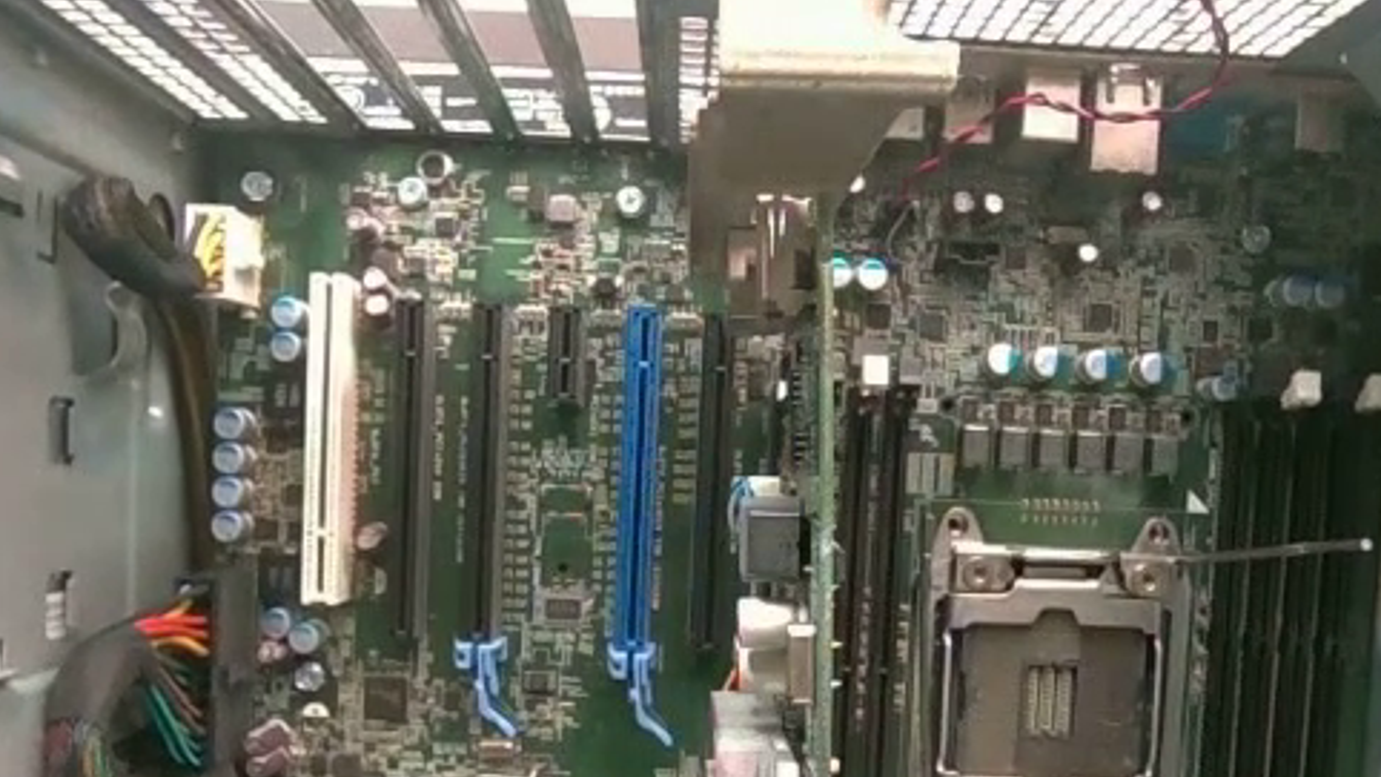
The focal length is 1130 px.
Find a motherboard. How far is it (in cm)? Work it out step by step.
Position in the image: (508, 457)
Opposite edges: (255, 559), (1372, 574)
Span in the image = √((1372 - 255)² + (574 - 559)²) = 1117 px
True span ≈ 30.7 cm
Depth = focal length · true span / span in the image = 1130 · 30.7 / 1117 = 31.1 cm
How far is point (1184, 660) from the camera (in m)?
0.312
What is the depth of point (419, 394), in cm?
30.1
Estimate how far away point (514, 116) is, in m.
0.280
